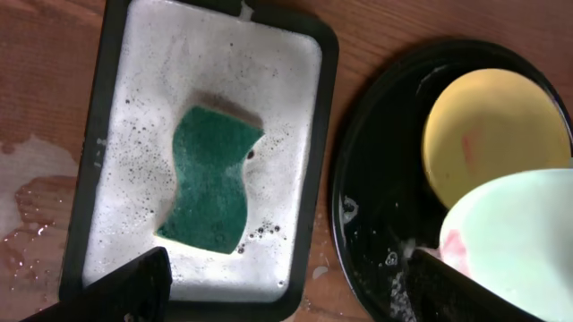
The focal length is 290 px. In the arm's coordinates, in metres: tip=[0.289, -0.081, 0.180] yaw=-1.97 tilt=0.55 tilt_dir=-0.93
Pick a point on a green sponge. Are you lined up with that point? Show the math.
Green sponge: pixel (210, 179)
Going straight down, the gripper lands at: (231, 201)
Gap right in the picture ≈ -0.018 m
Gap up in the picture ≈ 0.020 m
Picture right, in the arm's axes = (cos(yaw), sin(yaw)) = (cos(-1.97), sin(-1.97)) = (-0.389, -0.921)
Picture up, in the arm's axes = (-sin(yaw), cos(yaw)) = (0.921, -0.389)
Move = gap right · picture right + gap up · picture up = -0.018 · (-0.389, -0.921) + 0.020 · (0.921, -0.389) = (0.025, 0.009) m
New position = tip + move = (0.289, -0.081) + (0.025, 0.009) = (0.314, -0.072) m
Distance to move = √(0.025² + 0.009²) = 0.027 m
Lined up (within 0.02 m)? 0.027 ≥ 0.02, so no
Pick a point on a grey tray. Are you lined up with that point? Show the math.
Grey tray: pixel (295, 80)
Going straight down, the gripper lands at: (231, 201)
Gap right in the picture ≈ 0.061 m
Gap up in the picture ≈ 0.113 m
Picture right, in the arm's axes = (cos(yaw), sin(yaw)) = (cos(-1.97), sin(-1.97)) = (-0.389, -0.921)
Picture up, in the arm's axes = (-sin(yaw), cos(yaw)) = (0.921, -0.389)
Move = gap right · picture right + gap up · picture up = 0.061 · (-0.389, -0.921) + 0.113 · (0.921, -0.389) = (0.080, -0.100) m
New position = tip + move = (0.289, -0.081) + (0.080, -0.100) = (0.369, -0.181) m
Distance to move = √(0.080² + (-0.100)²) = 0.128 m
Lined up (within 0.02 m)? 0.128 ≥ 0.02, so no
